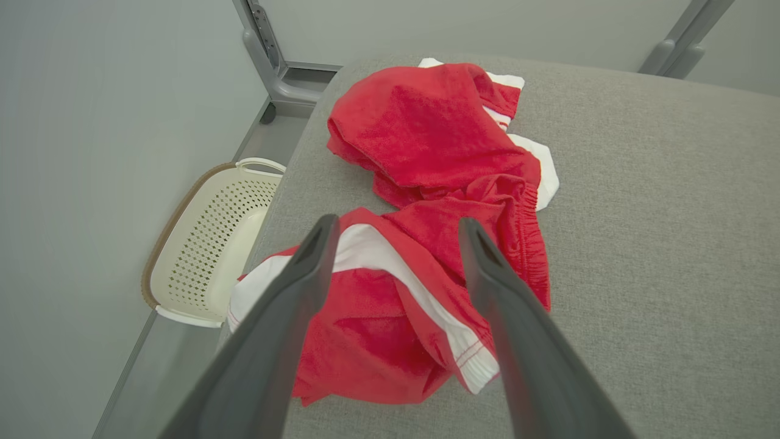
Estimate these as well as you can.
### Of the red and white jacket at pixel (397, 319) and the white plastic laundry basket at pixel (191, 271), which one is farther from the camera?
white plastic laundry basket

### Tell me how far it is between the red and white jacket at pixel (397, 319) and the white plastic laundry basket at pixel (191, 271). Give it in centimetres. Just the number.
53.2

